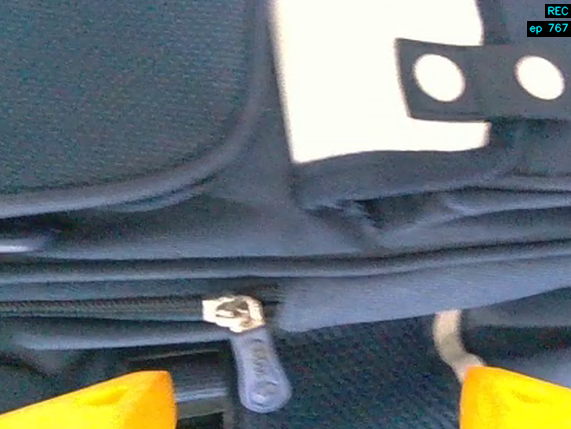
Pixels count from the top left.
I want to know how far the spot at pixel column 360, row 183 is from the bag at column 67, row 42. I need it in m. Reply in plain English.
In the real scene, the spot at pixel column 360, row 183 and the bag at column 67, row 42 are separated by 0.078 metres, point to point.
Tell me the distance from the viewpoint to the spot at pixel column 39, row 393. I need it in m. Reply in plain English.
The camera depth at the spot at pixel column 39, row 393 is 0.162 metres.
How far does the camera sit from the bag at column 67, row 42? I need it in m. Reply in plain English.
From the lens, the bag at column 67, row 42 is about 0.129 metres away.
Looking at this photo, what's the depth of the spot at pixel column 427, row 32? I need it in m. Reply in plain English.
From the viewpoint of this photo, the spot at pixel column 427, row 32 is 0.154 metres away.
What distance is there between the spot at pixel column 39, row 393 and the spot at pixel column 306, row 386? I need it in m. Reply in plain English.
The direct distance between the spot at pixel column 39, row 393 and the spot at pixel column 306, row 386 works out to 0.079 metres.
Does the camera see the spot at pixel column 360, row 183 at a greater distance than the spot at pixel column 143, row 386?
yes
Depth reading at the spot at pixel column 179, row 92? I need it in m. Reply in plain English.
The camera depth at the spot at pixel column 179, row 92 is 0.133 metres.
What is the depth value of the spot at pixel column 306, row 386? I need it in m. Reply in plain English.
The camera depth at the spot at pixel column 306, row 386 is 0.172 metres.
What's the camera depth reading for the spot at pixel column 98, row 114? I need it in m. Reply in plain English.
In this image, the depth of the spot at pixel column 98, row 114 is roughly 0.128 metres.
